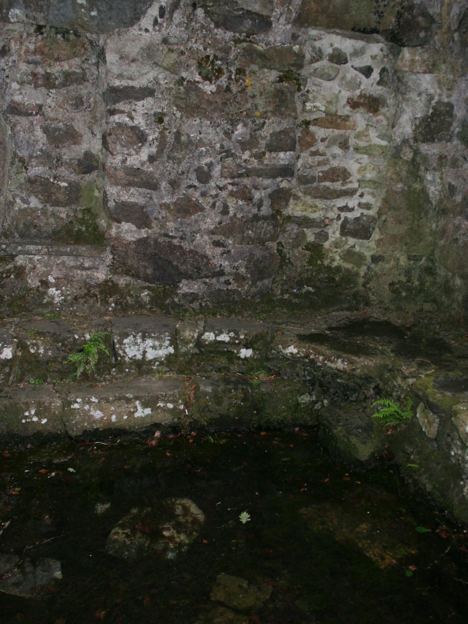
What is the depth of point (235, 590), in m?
2.918
